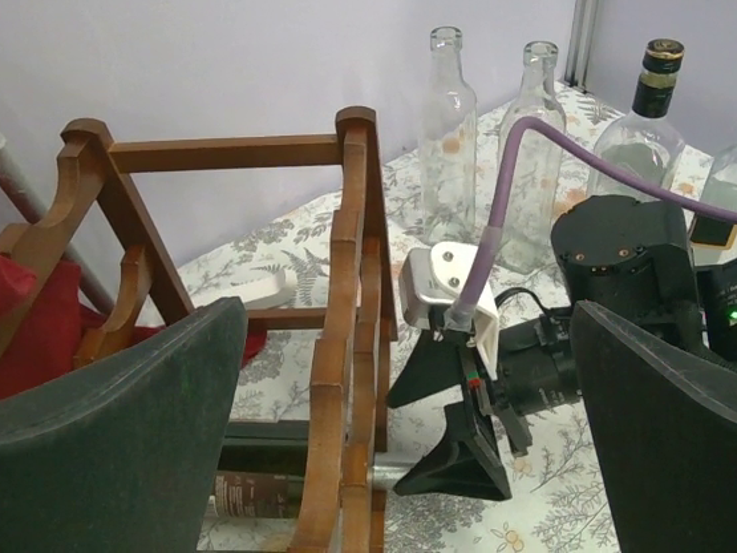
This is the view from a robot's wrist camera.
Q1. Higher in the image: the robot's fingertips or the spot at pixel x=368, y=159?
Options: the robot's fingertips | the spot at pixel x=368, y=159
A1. the spot at pixel x=368, y=159

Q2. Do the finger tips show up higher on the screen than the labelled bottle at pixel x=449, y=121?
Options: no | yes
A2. no

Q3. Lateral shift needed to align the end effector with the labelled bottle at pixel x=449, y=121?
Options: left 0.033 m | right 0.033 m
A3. right 0.033 m

